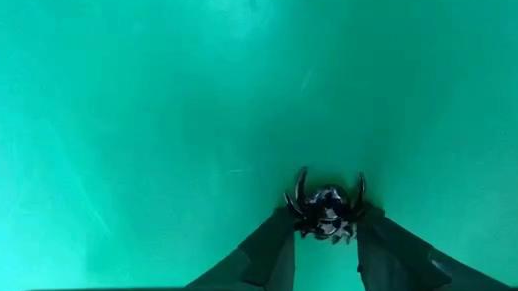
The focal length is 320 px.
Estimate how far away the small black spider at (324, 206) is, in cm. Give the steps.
True span ≈ 2.4 cm
Opposite edges: (288, 203), (363, 210)
Span in the image = √((363 - 288)² + (210 - 203)²) = 75 px
Distance = focal length · true span / span in the image = 320 · 2.4 / 75 = 10.2 cm
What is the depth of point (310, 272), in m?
0.115
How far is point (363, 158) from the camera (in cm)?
10.1
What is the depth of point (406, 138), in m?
0.099
